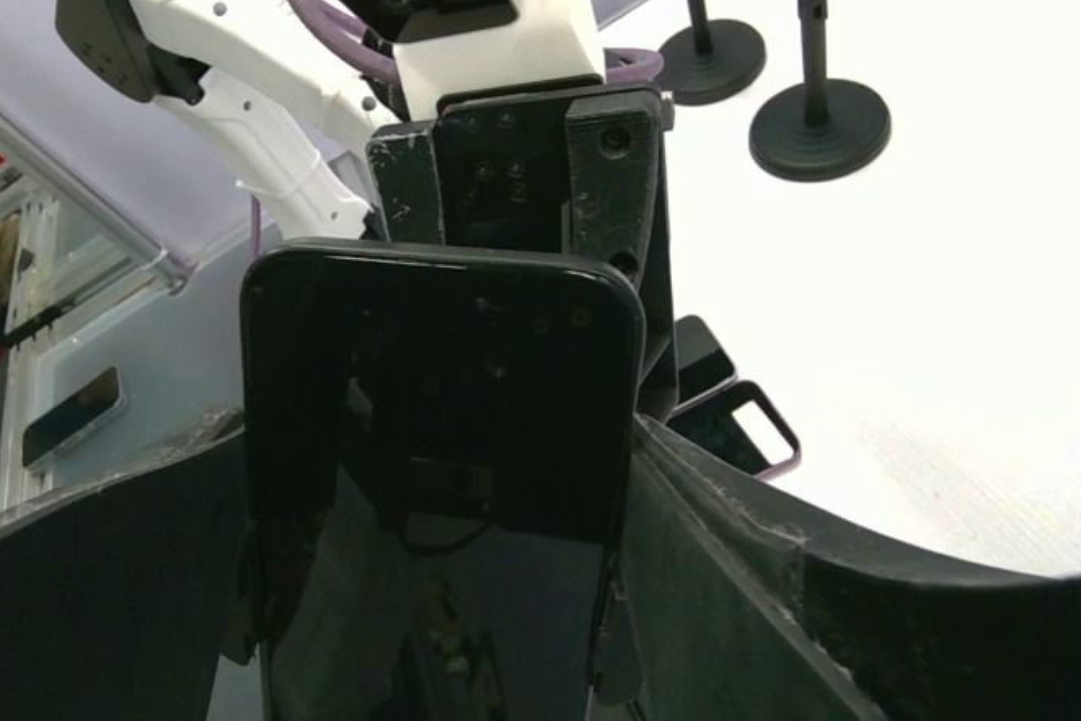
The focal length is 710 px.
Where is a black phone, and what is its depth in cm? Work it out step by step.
Location: (442, 361)
Opposite edges: (247, 480), (626, 478)
Apparent span = sqrt((626 - 247)^2 + (480 - 478)^2) = 379 px
Actual span: about 6.6 cm
Depth = focal length * actual span / apparent span = 710 * 6.6 / 379 = 12.4 cm
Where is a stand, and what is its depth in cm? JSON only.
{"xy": [716, 51], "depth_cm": 71.4}
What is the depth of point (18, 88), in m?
0.72
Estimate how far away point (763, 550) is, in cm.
7.5
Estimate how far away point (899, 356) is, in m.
0.50
